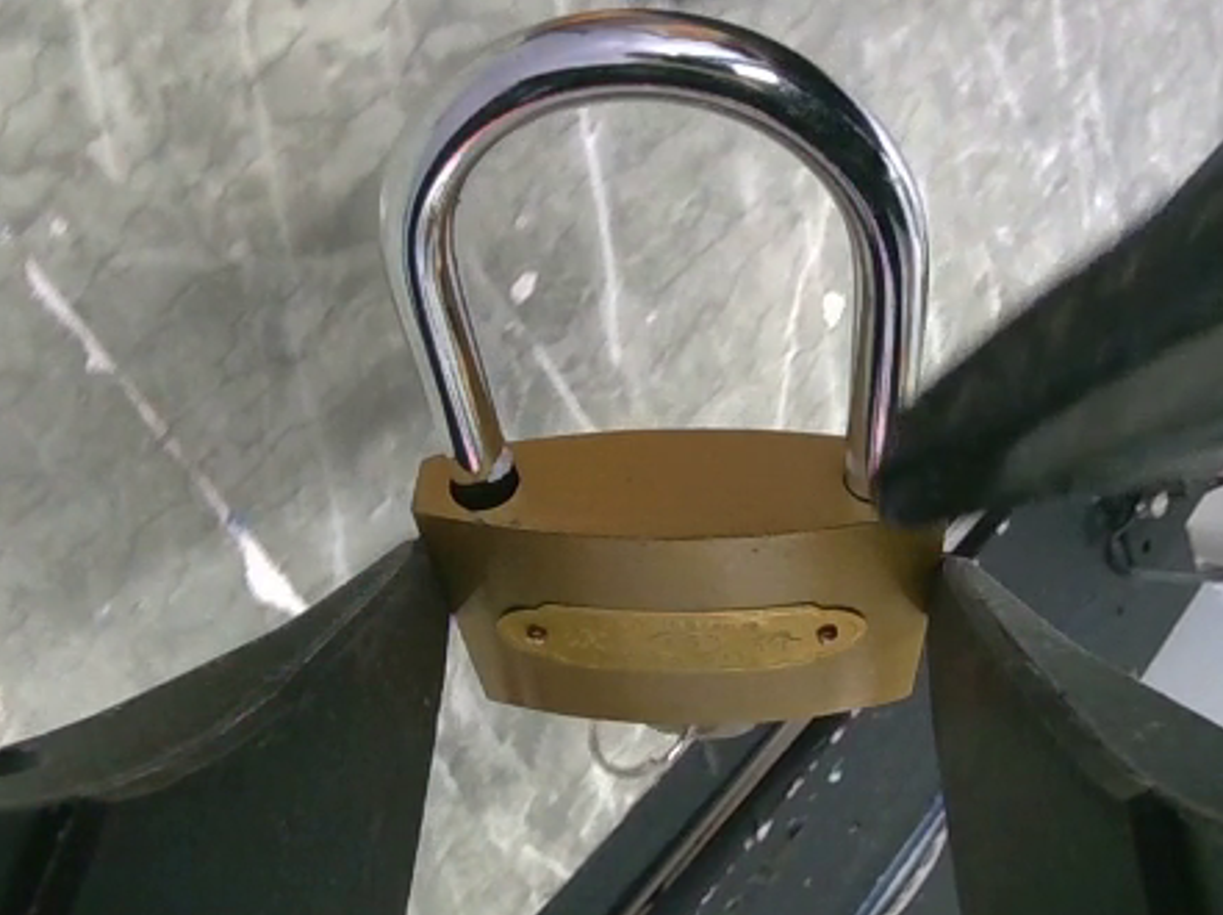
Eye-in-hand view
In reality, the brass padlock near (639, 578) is 5.4 cm wide.
